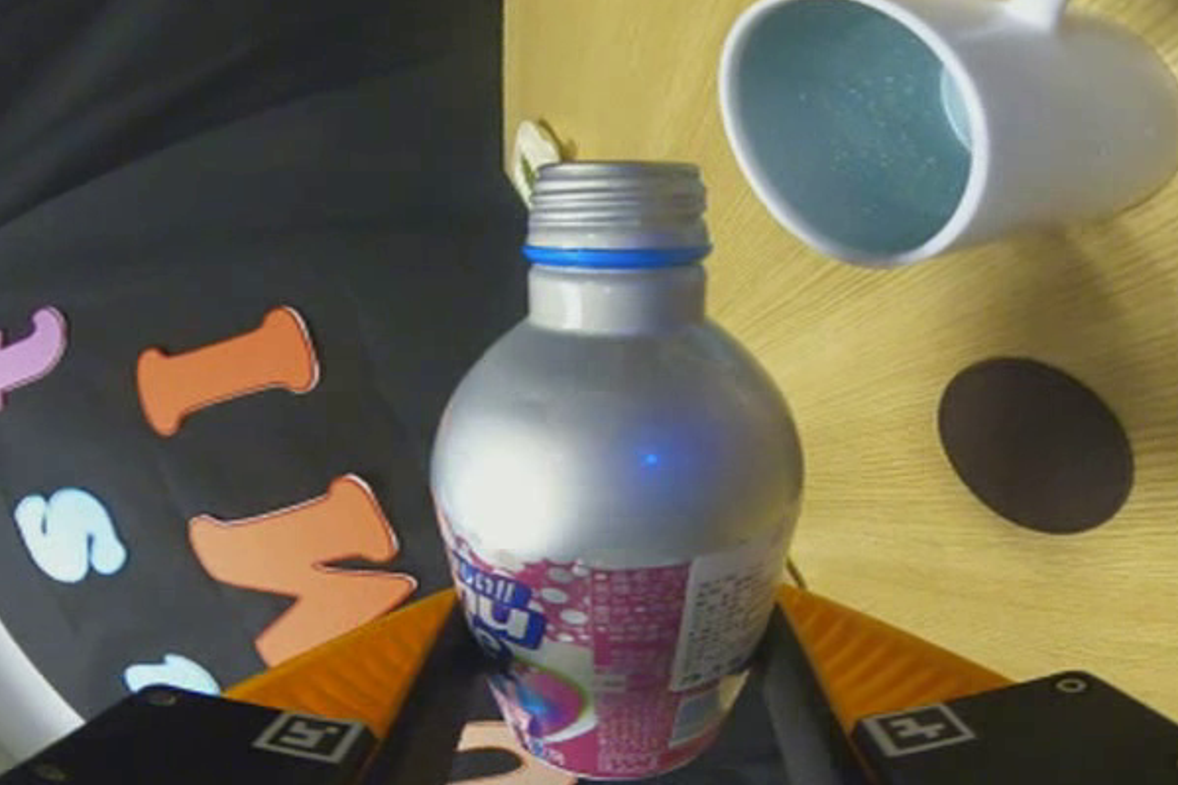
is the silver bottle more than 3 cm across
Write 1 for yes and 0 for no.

1

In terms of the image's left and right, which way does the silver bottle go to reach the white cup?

Right.

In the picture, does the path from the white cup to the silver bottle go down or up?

Down.

